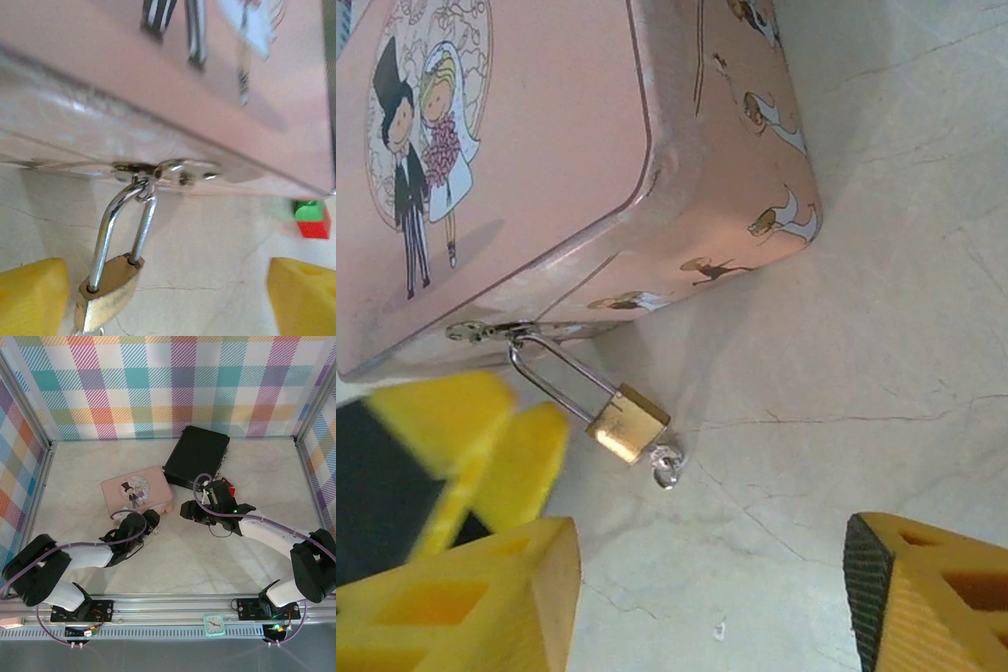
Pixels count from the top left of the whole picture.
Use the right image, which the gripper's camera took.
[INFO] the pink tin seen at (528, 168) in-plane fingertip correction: left 5.8 centimeters, up 4.4 centimeters
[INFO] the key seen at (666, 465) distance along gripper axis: 12.8 centimeters
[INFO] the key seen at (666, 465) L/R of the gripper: left
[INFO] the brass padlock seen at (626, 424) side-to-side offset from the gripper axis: left 3.4 centimeters
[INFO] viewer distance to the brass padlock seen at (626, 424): 23.0 centimeters
